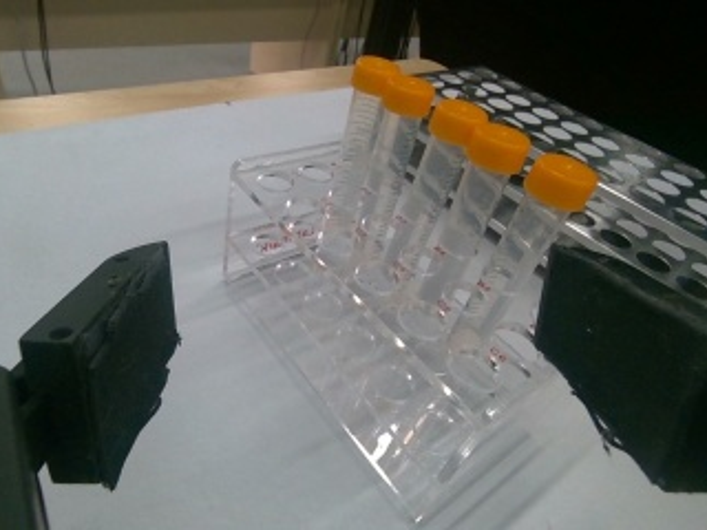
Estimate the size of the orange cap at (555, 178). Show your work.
True size ≈ 1.9 cm
Endpoints: (533, 165), (586, 197)
Size in pixels = √((586 − 533)² + (197 − 165)²) = 62 px
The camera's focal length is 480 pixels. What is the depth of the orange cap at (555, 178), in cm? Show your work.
Distance = focal length × true size ÷ size in pixels = 480 × 1.9 ÷ 62 = 14.7 cm
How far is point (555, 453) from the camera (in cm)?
21.7
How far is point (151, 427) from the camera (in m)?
0.196
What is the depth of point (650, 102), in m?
1.018
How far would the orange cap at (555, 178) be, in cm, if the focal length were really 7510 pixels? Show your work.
Distance = focal length × true size ÷ size in pixels = 7510 × 1.9 ÷ 62 = 230.1 cm
